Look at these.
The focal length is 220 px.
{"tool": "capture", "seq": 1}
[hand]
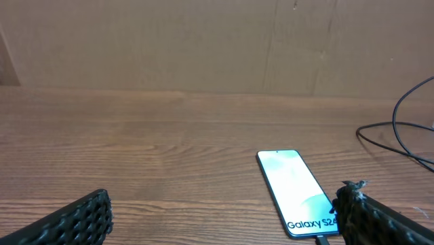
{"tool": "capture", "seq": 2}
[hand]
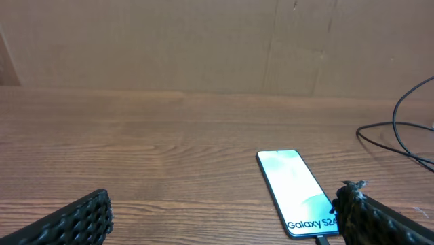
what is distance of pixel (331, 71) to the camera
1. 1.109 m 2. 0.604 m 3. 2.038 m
2
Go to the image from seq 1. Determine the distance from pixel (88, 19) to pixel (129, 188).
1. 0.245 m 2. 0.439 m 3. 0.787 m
2
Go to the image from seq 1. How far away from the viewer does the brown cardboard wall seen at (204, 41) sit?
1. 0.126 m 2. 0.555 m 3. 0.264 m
2
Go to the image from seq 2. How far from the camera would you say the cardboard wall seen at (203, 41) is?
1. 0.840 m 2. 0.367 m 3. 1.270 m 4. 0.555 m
4
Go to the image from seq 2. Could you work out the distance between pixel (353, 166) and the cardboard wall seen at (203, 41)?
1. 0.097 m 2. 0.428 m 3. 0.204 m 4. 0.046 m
2
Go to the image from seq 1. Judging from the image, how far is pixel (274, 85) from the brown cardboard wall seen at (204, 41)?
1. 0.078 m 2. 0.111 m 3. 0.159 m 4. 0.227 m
4
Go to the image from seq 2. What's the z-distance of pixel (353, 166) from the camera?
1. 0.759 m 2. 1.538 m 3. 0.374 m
3
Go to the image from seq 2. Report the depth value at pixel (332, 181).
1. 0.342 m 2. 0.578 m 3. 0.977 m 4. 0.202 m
1
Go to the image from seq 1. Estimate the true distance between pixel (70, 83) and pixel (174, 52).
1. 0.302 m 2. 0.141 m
1
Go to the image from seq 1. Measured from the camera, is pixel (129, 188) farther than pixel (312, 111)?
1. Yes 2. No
2
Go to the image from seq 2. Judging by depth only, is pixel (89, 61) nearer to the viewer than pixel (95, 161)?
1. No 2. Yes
1
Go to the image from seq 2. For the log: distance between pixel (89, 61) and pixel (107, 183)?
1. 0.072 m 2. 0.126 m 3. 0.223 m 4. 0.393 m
4
